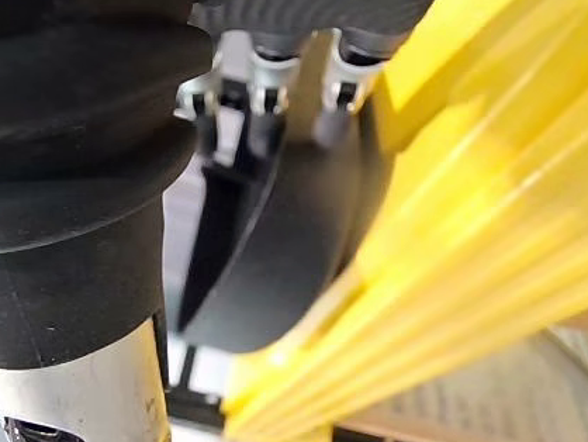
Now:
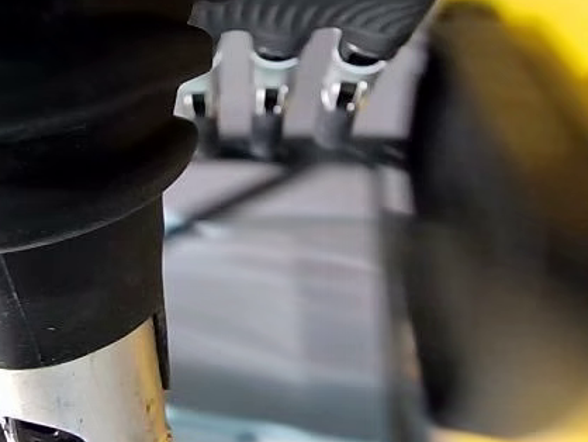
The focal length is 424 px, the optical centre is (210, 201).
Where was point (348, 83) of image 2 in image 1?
on the gripper
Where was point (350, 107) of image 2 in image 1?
on the gripper
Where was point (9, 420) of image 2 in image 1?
on the gripper
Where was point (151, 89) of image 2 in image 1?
on the gripper
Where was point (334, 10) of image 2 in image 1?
on the gripper
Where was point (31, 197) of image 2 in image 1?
on the gripper
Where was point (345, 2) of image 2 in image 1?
on the gripper
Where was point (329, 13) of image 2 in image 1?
on the gripper
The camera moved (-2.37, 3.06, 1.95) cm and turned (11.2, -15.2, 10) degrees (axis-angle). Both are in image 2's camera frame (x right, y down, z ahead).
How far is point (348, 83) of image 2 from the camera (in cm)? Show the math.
Same point in image 1: it moves with the camera, so can't triangulate
Depth: about 14.9 cm
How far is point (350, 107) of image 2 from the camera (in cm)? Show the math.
Same point in image 1: it moves with the camera, so can't triangulate
Depth: about 16.2 cm
